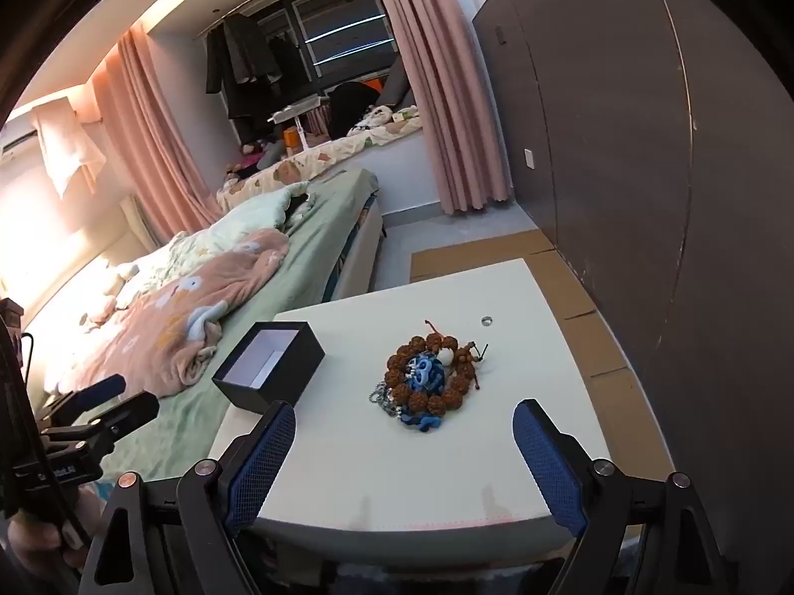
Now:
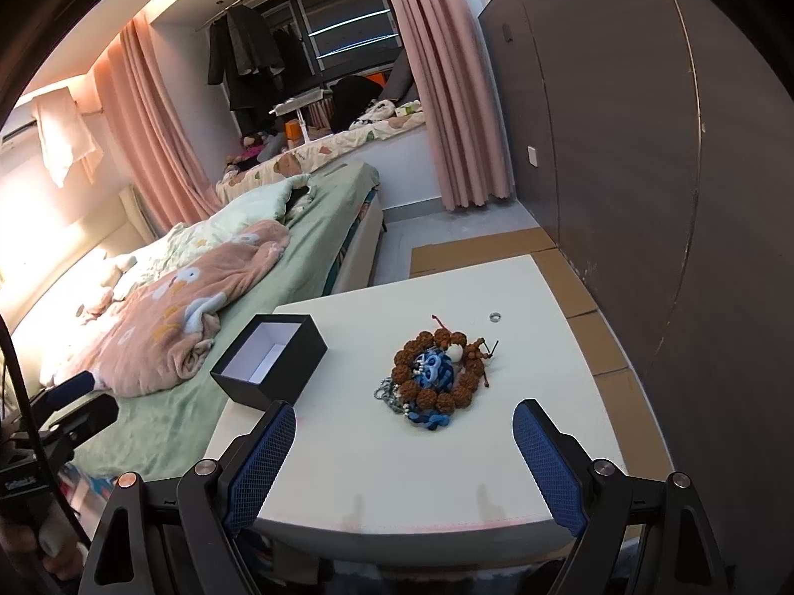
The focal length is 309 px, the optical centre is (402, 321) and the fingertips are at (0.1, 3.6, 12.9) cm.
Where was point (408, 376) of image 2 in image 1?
[400, 380]
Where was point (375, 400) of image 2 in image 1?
[370, 403]
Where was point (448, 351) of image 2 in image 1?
[439, 355]
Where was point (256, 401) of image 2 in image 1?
[257, 406]
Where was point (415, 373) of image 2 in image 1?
[407, 377]
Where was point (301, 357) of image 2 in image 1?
[299, 363]
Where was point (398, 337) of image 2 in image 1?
[391, 342]
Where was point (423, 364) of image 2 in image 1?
[415, 368]
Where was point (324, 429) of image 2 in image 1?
[323, 432]
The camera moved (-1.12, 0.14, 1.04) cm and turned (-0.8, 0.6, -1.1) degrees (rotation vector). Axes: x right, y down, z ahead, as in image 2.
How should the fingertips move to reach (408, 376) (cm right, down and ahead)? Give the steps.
Match in image 1: (400, 380)
Lens distortion: too large to triangulate
Estimated depth ≈ 28.1 cm
Right of the camera = (x - centre x) · depth / focal length = (408 - 402) · 28.1 / 309 = 0.5 cm
Down from the camera = (y - centre y) · depth / focal length = (376 - 321) · 28.1 / 309 = 5.0 cm
From the fingertips = (right, down, depth) - fingertips = (0.5, 5.0, 28.1) - (0.1, 3.6, 12.9) = (0.4, 1.4, 15.2) cm
Between the fingers? no
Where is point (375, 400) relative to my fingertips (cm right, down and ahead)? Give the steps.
Match in image 1: (370, 403)
Lens distortion: small
Without the rotation = (370, 403) rotated by (0.8, -0.6, 1.1) degrees = (365, 398)
Disparity in x = 365 - 375 = -10 px
Pixels from centre = 365 - 402 = -37 px
Depth = (focal length · move right - pixels from centre · move ahead) / disparity = (309 · (-1.12) - (-37) · 1.04) / (-10) = (-346.08 - (-38.48)) / (-10) = -307.6 / (-10) = 30.8 cm
Right of the camera ≈ -2.8 cm
Down from the camera ≈ 8.1 cm
From the fingertips = (right, down, depth) - fingertips = (-2.8, 8.1, 30.8) - (0.1, 3.6, 12.9) = (-2.9, 4.5, 17.9) cm
Between the fingers? no
